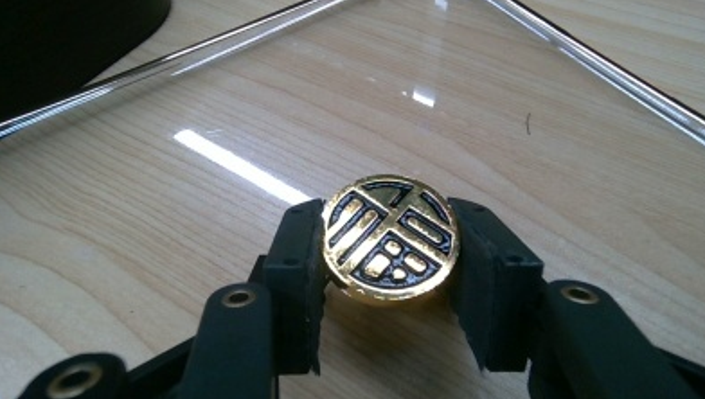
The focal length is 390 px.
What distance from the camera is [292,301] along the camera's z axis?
6.9 centimetres

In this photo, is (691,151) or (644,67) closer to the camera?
(691,151)

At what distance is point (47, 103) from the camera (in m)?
0.157

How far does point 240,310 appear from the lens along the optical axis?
6.3cm

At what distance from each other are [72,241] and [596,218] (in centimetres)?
16.7

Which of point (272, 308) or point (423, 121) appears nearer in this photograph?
point (272, 308)

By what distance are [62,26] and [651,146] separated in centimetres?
22.3

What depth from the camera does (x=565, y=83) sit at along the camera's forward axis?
0.512 ft

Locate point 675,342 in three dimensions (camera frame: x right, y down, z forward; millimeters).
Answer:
(85, 38, 103)

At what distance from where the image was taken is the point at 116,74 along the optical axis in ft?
0.558

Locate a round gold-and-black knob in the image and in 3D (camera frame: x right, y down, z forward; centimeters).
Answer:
[389, 236], at (0.7, 0.7, 7.6)

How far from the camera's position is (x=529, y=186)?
130 millimetres

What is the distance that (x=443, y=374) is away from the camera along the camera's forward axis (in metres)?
0.100

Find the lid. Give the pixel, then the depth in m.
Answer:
(527,112), 0.148 m

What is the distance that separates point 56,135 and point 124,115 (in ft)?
0.086

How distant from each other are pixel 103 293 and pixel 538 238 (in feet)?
0.434

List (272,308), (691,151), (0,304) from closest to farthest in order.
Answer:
1. (272,308)
2. (0,304)
3. (691,151)

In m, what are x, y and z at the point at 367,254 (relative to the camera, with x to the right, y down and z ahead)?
(0.003, 0.010, 0.075)

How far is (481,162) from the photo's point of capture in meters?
0.136
